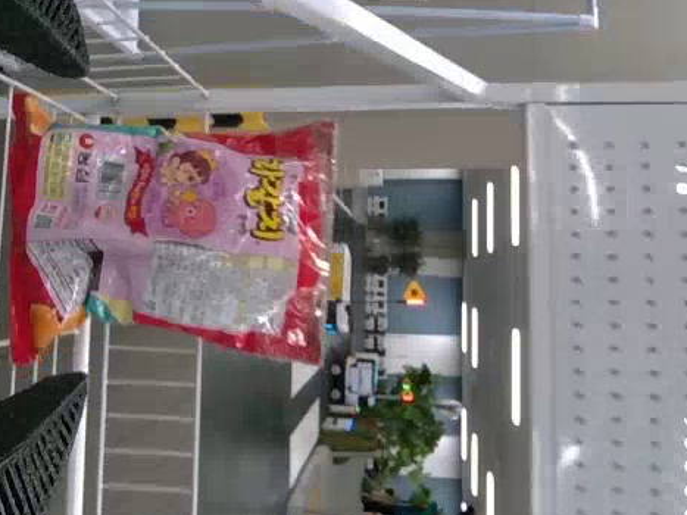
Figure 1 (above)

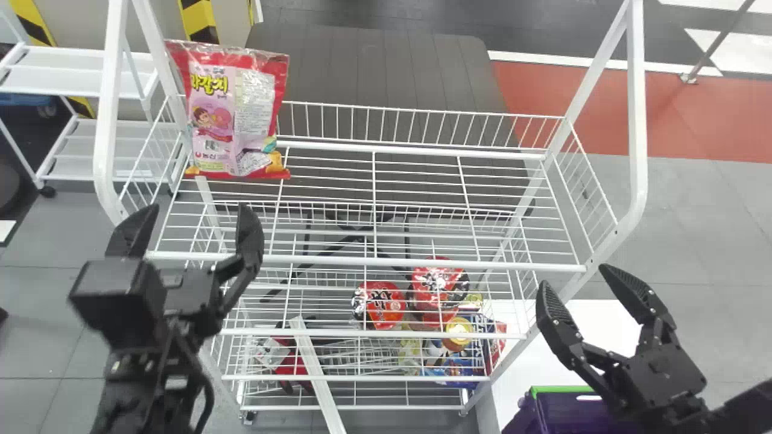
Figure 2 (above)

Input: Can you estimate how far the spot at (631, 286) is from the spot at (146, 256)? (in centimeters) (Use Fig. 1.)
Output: ~33.4 centimeters
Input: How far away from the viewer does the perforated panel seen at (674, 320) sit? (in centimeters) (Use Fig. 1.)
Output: ~41.2 centimeters
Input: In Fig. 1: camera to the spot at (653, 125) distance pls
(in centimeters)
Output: ~41.6 centimeters
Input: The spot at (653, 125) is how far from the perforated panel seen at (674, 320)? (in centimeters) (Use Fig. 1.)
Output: ~13.8 centimeters
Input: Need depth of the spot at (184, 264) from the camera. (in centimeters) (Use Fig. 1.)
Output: ~36.8 centimeters
